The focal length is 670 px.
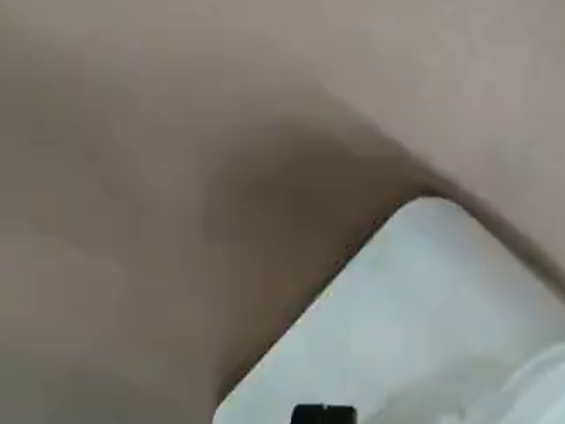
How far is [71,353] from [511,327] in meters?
0.158

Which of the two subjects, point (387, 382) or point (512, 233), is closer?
point (387, 382)

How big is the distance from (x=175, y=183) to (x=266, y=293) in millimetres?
54

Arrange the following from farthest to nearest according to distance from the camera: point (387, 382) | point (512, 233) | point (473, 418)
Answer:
point (512, 233)
point (387, 382)
point (473, 418)

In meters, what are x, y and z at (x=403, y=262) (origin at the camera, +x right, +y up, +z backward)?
(0.039, -0.016, -0.212)

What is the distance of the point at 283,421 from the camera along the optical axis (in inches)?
8.53

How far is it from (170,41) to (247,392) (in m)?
0.128

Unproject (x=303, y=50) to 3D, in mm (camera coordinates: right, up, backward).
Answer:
(7, 51, -210)

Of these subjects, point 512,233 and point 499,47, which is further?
point 512,233

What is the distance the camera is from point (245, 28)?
20.5 centimetres

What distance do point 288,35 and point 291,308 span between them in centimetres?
10.1

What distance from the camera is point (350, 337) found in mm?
211

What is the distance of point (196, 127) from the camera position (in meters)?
0.216

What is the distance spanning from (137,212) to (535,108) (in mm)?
144

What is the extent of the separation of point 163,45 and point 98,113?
2.9 centimetres

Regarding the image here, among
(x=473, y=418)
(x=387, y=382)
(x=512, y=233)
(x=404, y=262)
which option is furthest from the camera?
(x=512, y=233)

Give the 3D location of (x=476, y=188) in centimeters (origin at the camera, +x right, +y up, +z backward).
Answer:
(7.3, 0.9, -24.3)

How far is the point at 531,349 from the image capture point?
14.6 cm

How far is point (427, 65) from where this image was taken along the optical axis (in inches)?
8.62

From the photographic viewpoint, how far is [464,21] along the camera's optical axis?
0.214 m

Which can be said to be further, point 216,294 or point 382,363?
point 216,294

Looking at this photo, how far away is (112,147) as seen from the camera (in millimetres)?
215

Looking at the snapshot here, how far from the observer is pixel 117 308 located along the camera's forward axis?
0.240 m
